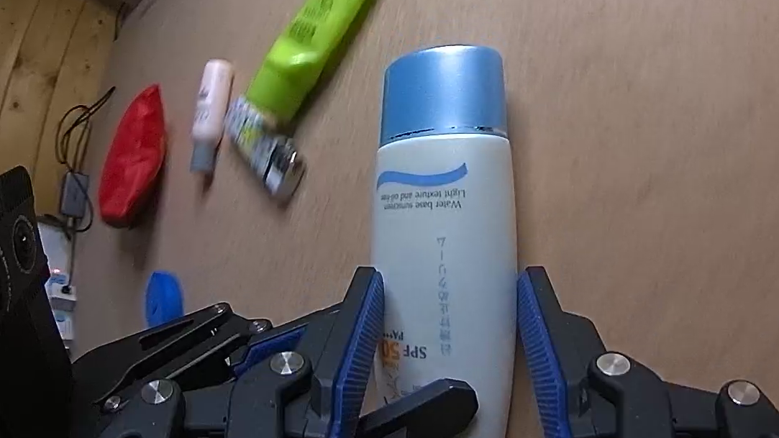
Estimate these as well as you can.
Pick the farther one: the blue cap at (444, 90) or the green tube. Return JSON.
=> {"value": "green tube"}
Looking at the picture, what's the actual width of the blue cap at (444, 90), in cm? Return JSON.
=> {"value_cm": 3.8}
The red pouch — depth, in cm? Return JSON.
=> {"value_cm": 26.5}
